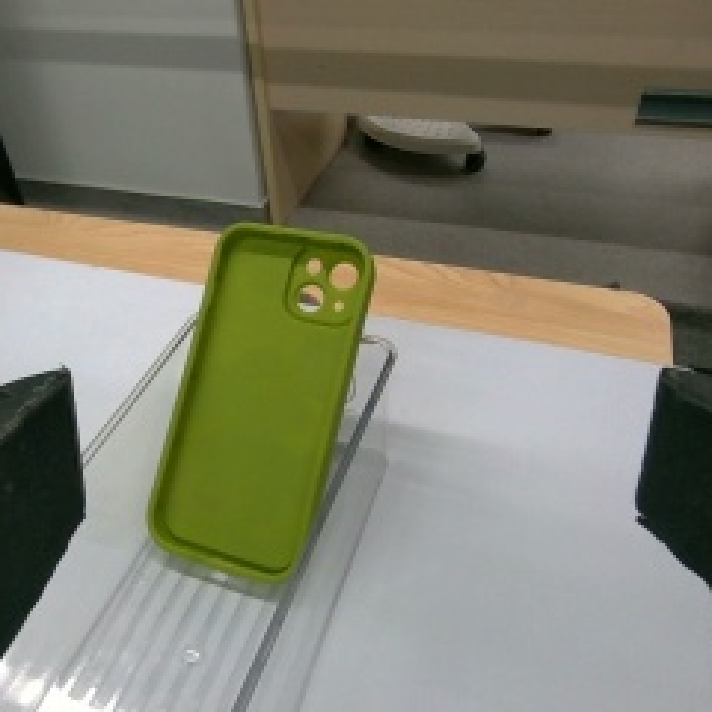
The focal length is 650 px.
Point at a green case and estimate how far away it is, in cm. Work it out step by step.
Position in the image: (259, 407)
Endpoints: (218, 569), (304, 233)
Size in the image = sqrt((304 - 218)**2 + (569 - 233)**2) = 347 px
True size ~ 15.4 cm
Distance = focal length * true size / size in the image = 650 * 15.4 / 347 = 28.8 cm
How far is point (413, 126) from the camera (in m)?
1.833
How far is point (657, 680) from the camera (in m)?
0.238
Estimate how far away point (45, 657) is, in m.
0.261
